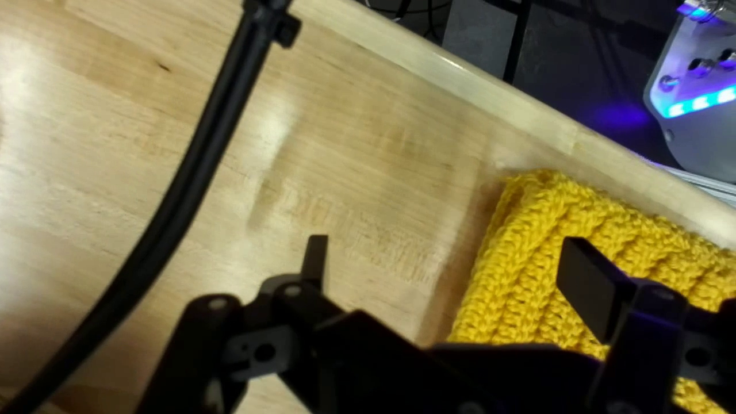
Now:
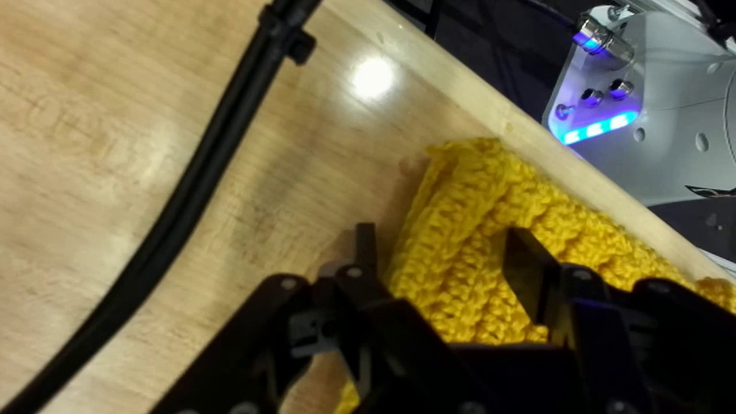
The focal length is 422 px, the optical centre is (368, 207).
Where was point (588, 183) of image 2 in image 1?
[656, 185]
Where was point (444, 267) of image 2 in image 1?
[517, 268]
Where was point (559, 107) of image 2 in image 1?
[663, 79]
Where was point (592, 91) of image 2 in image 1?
[701, 60]
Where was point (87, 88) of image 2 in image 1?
[271, 161]
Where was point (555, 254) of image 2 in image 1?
[614, 254]
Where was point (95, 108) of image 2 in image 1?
[276, 173]
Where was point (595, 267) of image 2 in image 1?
[653, 262]
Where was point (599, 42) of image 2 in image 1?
[708, 11]
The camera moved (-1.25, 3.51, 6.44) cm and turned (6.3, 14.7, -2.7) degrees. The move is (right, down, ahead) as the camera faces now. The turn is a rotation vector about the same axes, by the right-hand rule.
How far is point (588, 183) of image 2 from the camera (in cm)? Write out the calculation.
Same point in image 1: (656, 185)
Lens distortion: small
Without the rotation = (656, 185) rotated by (-6.3, -14.7, 2.7) degrees = (518, 241)
Disparity in x = 518 − 588 = -70 px
Pixels from centre = 518 − 368 = 150 px
Depth = (focal length × move right − pixels from centre × move ahead) ÷ disparity = (422 × (-1.25) − 150 × 6.44) ÷ (-70) = (-527.5 − 966) ÷ (-70) = -1493.5 ÷ (-70) = 21.3 cm
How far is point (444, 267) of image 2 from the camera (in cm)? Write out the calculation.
Same point in image 1: (517, 268)
Lens distortion: small
Without the rotation = (517, 268) rotated by (-6.3, -14.7, 2.7) degrees = (401, 316)
Disparity in y = 316 − 267 = 49 px
Pixels from centre = 316 − 207 = 109 px
Depth = (focal length × move down − pixels from centre × move ahead) ÷ disparity = (422 × 3.51 − 109 × 6.44) ÷ 49 = (1481.22 − 701.96) ÷ 49 = 779.26 ÷ 49 = 15.9 cm
